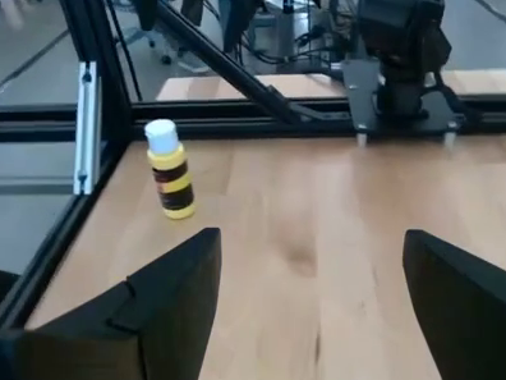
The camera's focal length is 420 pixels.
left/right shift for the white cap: 11.7 centimetres to the left.
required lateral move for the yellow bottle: Left.
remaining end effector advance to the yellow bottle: 26.5 centimetres.
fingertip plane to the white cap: 26.6 centimetres.
